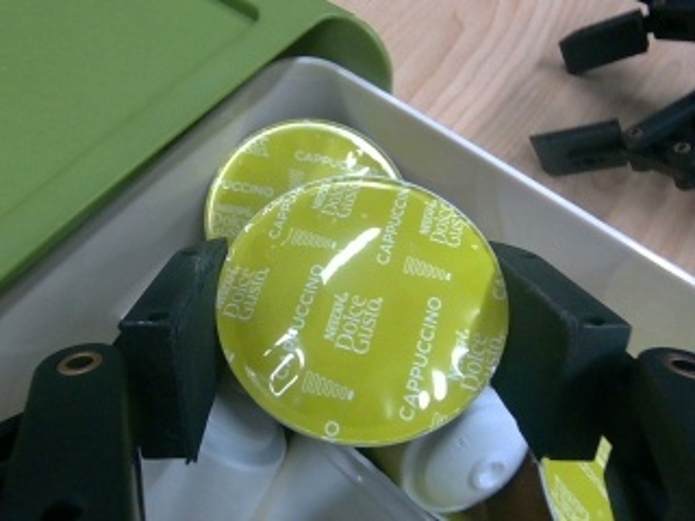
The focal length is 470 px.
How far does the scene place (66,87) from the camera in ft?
0.313

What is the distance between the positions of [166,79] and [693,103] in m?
0.211

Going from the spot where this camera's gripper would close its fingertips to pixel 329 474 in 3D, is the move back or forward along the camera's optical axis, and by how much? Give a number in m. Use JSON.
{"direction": "back", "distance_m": 0.020}

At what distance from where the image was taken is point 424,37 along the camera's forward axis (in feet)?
0.981

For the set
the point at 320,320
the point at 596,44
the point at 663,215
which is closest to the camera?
the point at 320,320

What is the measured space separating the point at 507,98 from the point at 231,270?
25.1cm

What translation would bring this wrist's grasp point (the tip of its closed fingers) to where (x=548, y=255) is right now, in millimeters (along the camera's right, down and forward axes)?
(48, -9, 3)

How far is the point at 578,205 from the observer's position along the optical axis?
9.88 inches

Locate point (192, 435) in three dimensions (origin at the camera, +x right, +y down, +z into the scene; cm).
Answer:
(-2.4, 2.7, 7.1)

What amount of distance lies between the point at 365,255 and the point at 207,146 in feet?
0.181

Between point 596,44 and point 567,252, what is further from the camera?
point 596,44

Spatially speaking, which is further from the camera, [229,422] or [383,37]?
[383,37]

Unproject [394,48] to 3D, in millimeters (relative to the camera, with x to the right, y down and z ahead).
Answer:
(28, -130, 292)

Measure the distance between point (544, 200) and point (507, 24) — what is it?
0.825 ft

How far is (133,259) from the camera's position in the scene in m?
0.109

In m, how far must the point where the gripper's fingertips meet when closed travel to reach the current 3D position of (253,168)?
0.039

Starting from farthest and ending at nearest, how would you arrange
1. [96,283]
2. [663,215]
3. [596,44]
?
[596,44], [663,215], [96,283]

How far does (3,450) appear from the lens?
2.39 inches

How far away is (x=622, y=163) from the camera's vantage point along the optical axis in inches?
9.08

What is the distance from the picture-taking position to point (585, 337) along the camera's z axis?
69mm

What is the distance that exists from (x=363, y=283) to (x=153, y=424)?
39mm

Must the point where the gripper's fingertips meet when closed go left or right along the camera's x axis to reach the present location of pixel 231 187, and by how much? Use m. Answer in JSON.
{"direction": "left", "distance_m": 0.029}

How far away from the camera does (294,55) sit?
0.115 m

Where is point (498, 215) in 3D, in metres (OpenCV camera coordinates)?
(0.037, -0.011, 0.120)

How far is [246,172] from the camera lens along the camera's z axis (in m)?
0.116

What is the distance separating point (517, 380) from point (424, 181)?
0.197 ft

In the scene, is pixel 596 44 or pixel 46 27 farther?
pixel 596 44
